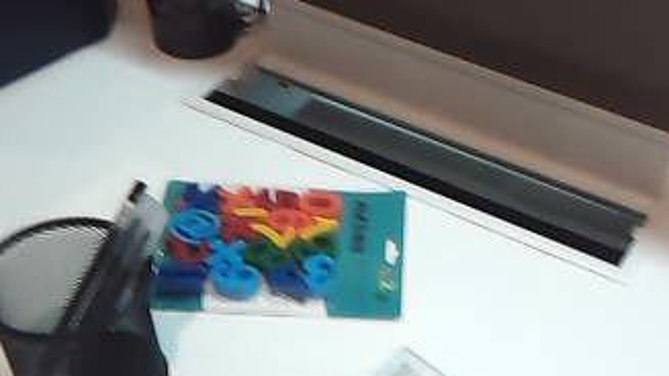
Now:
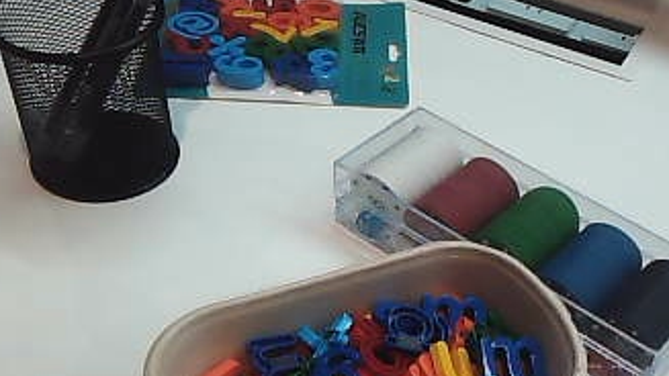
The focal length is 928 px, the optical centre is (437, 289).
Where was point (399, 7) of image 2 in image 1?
[401, 196]
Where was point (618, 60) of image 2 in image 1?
[616, 260]
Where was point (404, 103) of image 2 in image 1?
[396, 315]
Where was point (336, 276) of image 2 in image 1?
out of view
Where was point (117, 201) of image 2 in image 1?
out of view
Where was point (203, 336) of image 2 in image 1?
out of view
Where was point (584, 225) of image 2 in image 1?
out of view
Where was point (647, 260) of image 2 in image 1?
out of view
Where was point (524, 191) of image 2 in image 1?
out of view
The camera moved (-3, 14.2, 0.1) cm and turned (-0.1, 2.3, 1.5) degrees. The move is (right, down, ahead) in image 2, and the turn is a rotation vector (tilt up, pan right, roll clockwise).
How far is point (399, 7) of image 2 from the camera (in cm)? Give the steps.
Same point in image 1: (401, 196)
Lens distortion: small
With the camera's turn undone = (401, 196) rotated by (0.1, -2.3, -1.5) degrees = (361, 196)
Disparity in y = 196 - 7 = 189 px
Pixels from centre = 196 - 289 = -93 px
Depth = (focal length * move down - pixels from centre * move ahead) / disparity = (928 * 14.2 - (-93) * 0.1) / 189 = (13177.6 - (-9.3)) / 189 = 13186.9 / 189 = 69.8 cm
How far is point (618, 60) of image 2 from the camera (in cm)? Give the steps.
Same point in image 1: (616, 260)
Lens distortion: small
With the camera's turn undone = (616, 260) rotated by (0.1, -2.3, -1.5) degrees = (577, 254)
Disparity in y = 254 - 60 = 194 px
Pixels from centre = 254 - 289 = -35 px
Depth = (focal length * move down - pixels from centre * move ahead) / disparity = (928 * 14.2 - (-35) * 0.1) / 194 = (13177.6 - (-3.5)) / 194 = 13181.1 / 194 = 67.9 cm
